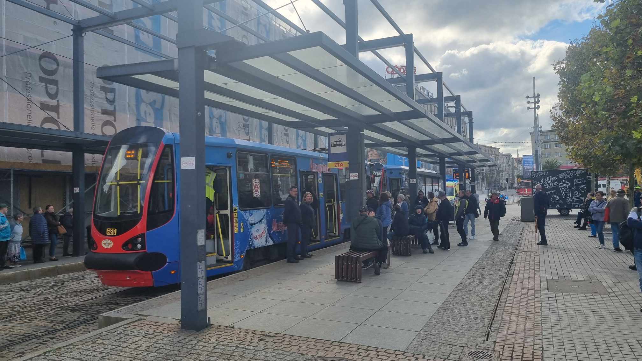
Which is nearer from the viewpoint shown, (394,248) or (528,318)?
(528,318)

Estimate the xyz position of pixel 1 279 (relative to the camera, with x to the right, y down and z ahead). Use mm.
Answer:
(-7204, 2238, 10609)

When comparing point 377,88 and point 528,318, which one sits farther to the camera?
point 377,88

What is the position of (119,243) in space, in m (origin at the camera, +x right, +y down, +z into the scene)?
(-3.49, 1.08, 8.14)

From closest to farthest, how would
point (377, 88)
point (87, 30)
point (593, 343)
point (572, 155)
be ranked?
point (593, 343) → point (377, 88) → point (87, 30) → point (572, 155)

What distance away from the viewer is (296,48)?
21.4 feet

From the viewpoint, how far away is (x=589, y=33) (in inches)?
810

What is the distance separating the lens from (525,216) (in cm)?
2448

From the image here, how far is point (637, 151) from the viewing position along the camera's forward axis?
9320mm

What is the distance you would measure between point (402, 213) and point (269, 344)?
724cm

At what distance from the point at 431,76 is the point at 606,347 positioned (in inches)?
561

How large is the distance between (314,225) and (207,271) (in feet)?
14.5

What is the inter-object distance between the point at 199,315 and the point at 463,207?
10074 mm

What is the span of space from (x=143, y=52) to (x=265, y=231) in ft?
40.7

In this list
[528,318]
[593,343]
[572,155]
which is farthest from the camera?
[572,155]

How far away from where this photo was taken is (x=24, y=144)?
1266cm

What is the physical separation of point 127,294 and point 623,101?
34.2ft

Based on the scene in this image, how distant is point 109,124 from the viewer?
18.3 metres

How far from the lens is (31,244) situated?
16.2 metres

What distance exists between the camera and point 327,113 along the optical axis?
10.9 m

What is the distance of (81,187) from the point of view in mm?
13766

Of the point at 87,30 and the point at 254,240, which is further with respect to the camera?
the point at 87,30

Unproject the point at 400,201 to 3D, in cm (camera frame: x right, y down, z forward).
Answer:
(208, 54, 1227)
